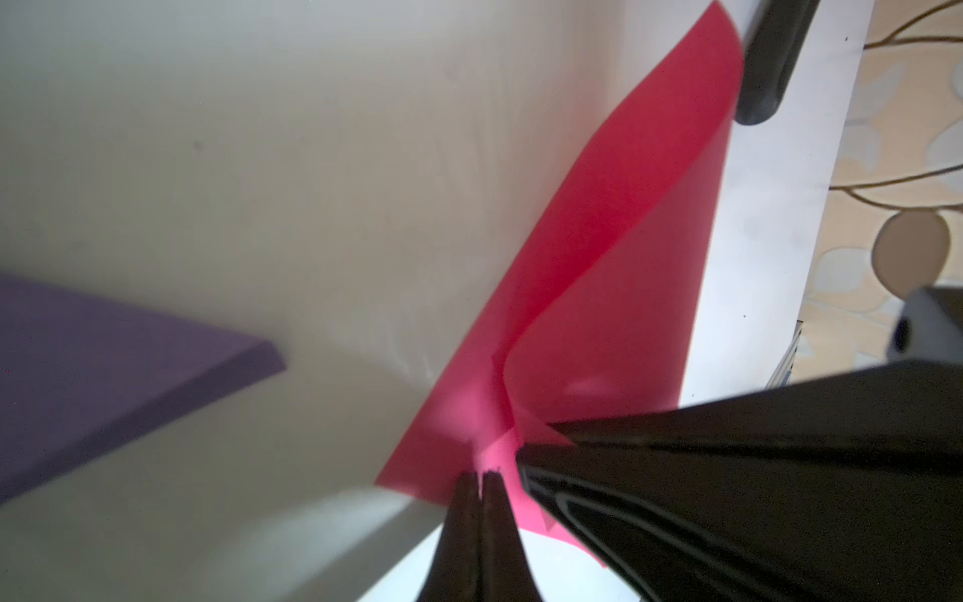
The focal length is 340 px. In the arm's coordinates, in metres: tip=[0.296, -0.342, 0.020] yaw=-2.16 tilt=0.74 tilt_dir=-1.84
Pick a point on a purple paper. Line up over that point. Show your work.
Purple paper: at (108, 368)
Where the gripper would land: (465, 476)
Offset right in the image ≈ -0.064 m
Offset up in the image ≈ 0.052 m
Image right, in the arm's axes = (cos(yaw), sin(yaw)) = (cos(-2.16), sin(-2.16)) = (-0.556, -0.831)
Image up, in the arm's axes = (-sin(yaw), cos(yaw)) = (0.831, -0.556)
Move = offset right × image right + offset up × image up = -0.064 × (-0.556, -0.831) + 0.052 × (0.831, -0.556) = (0.079, 0.024) m
Goal = tip + move = (0.296, -0.342) + (0.079, 0.024) = (0.375, -0.318) m
Distance to move = √(0.079² + 0.024²) = 0.083 m
Lined up already (within 0.02 m)? 0.083 ≥ 0.02, so no
